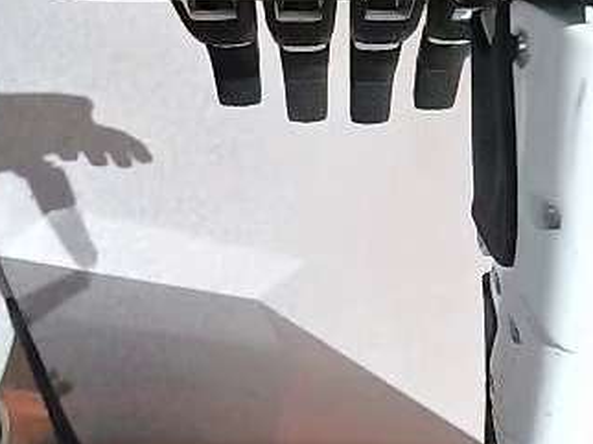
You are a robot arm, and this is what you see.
Please report the distance between the lens and the spot at pixel column 249, row 393.
Depth: 12.6 inches.
i need the depth for the spot at pixel column 205, row 174
Maybe 20.6 inches.
Quick sanity check: the spot at pixel column 409, row 374 more than 60 inches out from the camera? (Y/N)
N
Is the spot at pixel column 343, row 268 nearer to the camera than the spot at pixel column 70, row 61, or the other way round?
The spot at pixel column 70, row 61, I think.
Estimate how far from the lens the spot at pixel column 407, row 150 is.
It's roughly 25.3 inches from the lens.
How far does the spot at pixel column 210, row 284 lie from the point of view of this shot?
The depth is 21.0 inches.
From the spot at pixel column 210, row 284, how far is the spot at pixel column 409, row 374?
The distance is about 9.7 inches.
How far do you reckon the spot at pixel column 205, row 174 is from the spot at pixel column 249, row 393?
Approximately 9.7 inches.
